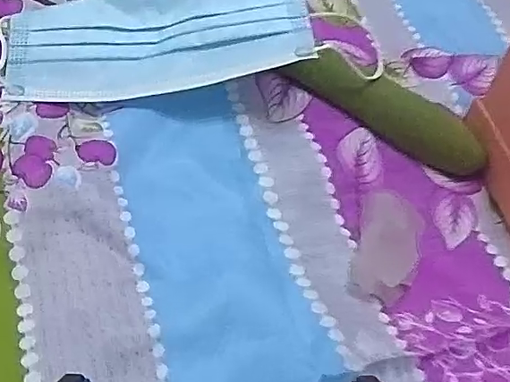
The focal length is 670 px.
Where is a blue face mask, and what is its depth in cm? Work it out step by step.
Position in the image: (125, 46)
Opposite edges: (2, 62), (308, 19)
Size in pixels = √((308 − 2)² + (62 − 19)²) = 309 px
Real size ≈ 18.2 cm
Depth = focal length × real size ÷ size in pixels = 670 × 18.2 ÷ 309 = 39.5 cm
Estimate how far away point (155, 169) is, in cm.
35.2
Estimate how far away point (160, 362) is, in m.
0.289
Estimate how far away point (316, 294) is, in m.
0.322
